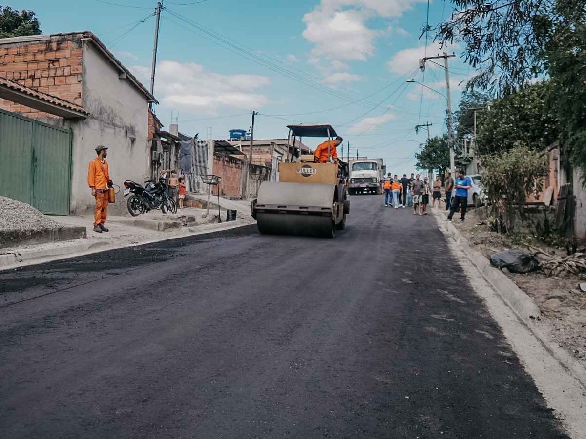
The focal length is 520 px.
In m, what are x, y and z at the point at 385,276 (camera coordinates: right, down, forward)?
(1.32, 0.81, 7.52)

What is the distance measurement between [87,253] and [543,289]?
6.93 meters

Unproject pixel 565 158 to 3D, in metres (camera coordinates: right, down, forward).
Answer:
(6.13, -1.38, 11.96)

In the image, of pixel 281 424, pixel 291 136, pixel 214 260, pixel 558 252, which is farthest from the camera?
pixel 291 136

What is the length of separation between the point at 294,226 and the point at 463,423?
8702 millimetres

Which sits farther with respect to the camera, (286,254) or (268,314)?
(286,254)

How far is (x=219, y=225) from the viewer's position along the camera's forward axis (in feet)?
47.8

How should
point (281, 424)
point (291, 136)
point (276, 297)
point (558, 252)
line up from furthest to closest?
point (291, 136) → point (558, 252) → point (276, 297) → point (281, 424)

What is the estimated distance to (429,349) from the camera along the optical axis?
4273 millimetres

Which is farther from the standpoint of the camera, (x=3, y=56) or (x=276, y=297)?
(x=3, y=56)

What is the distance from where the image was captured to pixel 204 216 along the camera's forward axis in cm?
1568

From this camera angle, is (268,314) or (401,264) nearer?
(268,314)

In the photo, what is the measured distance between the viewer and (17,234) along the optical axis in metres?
8.17

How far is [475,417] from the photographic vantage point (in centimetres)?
312

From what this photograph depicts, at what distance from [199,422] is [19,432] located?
0.90m

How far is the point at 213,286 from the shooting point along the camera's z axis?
6.16 m

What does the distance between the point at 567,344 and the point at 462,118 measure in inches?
1806

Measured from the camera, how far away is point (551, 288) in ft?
22.8

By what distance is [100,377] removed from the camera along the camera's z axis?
335 cm

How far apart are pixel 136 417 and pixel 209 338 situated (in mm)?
1378

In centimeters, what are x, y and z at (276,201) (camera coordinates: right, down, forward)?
(-36, -40, 1160)

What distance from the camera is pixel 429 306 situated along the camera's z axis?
5810 millimetres

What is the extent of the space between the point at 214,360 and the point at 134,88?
605 inches
